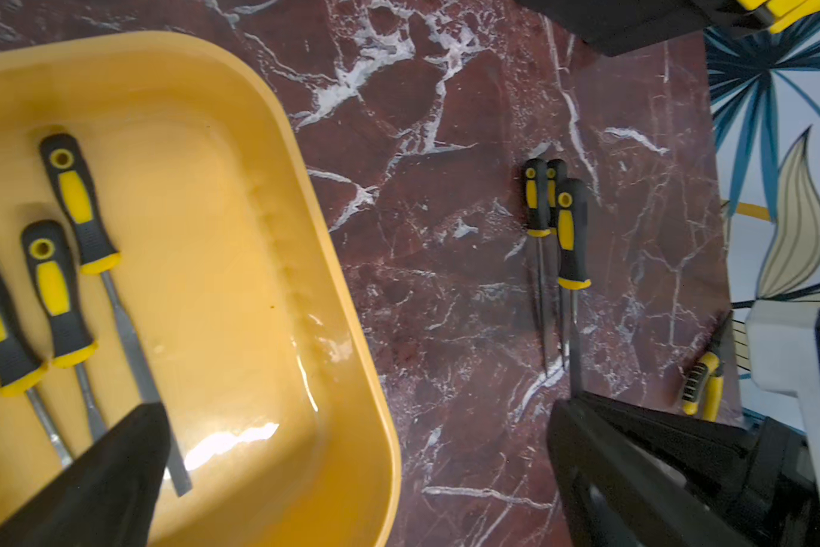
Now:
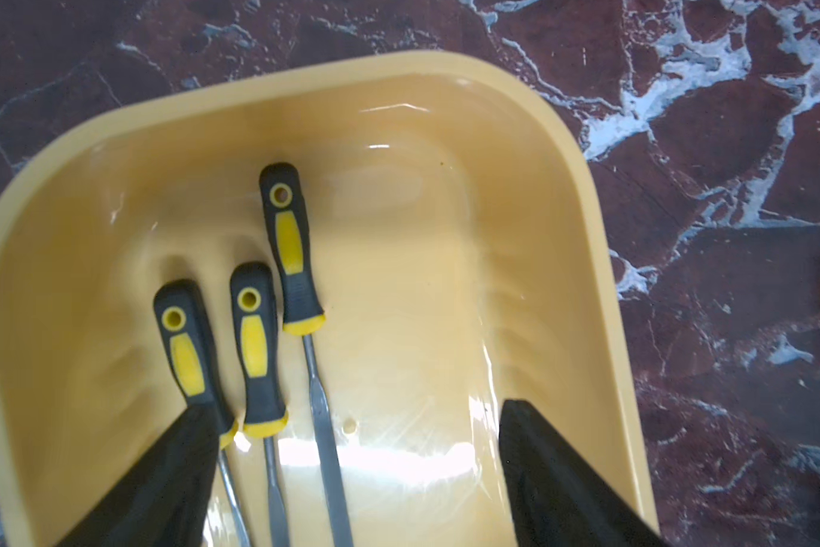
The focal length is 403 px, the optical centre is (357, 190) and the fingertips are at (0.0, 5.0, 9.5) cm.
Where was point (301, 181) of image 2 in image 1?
[81, 146]
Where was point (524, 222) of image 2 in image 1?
[264, 159]
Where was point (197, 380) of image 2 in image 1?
out of view
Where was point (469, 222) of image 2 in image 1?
[235, 166]
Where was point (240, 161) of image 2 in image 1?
[15, 135]
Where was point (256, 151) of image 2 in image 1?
[31, 125]
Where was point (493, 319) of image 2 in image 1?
[266, 236]
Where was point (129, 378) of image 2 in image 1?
out of view
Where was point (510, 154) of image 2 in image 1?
[241, 106]
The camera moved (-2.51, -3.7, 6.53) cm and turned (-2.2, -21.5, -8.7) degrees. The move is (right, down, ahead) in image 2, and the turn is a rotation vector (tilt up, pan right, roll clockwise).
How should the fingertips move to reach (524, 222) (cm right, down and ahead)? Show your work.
Same point in image 1: (264, 159)
Lens distortion: small
Corrected for the turn = (264, 159) rotated by (2.2, 21.5, 8.7) degrees = (424, 142)
Disparity in x = 424 - 524 = -100 px
Pixels from centre = 424 - 357 = 67 px
Depth = (focal length * move right - pixels from centre * move ahead) / disparity = (403 * (-2.51) - 67 * 6.53) / (-100) = (-1011.53 - 437.51) / (-100) = -1449.04 / (-100) = 14.5 cm
Right of the camera = (x - centre x) * depth / focal length = (524 - 357) * 14.5 / 403 = 6.0 cm
Down from the camera = (y - centre y) * depth / focal length = (222 - 190) * 14.5 / 403 = 1.2 cm
From the fingertips = (right, down, depth) - fingertips = (6.0, 1.2, 14.5) - (0.0, 5.0, 9.5) = (6.0, -3.8, 5.0) cm
Between the fingers? no
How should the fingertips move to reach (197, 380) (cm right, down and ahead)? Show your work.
Same point in image 1: out of view, so can't triangulate
Depth by eye: about 14.9 cm
Right of the camera: about -5.9 cm
Down from the camera: about 6.6 cm
From the fingertips = (right, down, depth) - fingertips = (-5.9, 6.6, 14.9) - (0.0, 5.0, 9.5) = (-5.9, 1.6, 5.4) cm
Between the fingers? no
